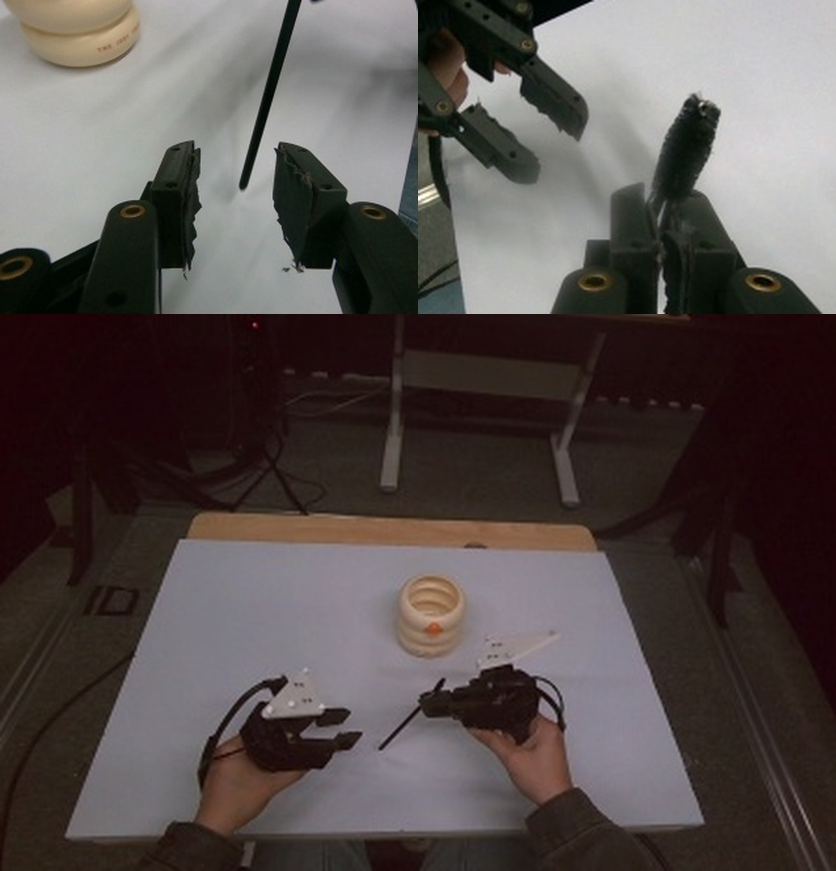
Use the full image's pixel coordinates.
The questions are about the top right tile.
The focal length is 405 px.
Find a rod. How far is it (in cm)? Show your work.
Pixel: (686, 145)
Edge pixels: (660, 154), (699, 174)
Size in the image = sqrt((699 - 660)^2 + (174 - 154)^2) = 44 px
Actual size: about 1.0 cm
Distance from the camera = focal length * actual size / size in the image = 405 * 1.0 / 44 = 9.2 cm
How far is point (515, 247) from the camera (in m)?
0.28
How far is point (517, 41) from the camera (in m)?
0.20
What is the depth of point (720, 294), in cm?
7.7
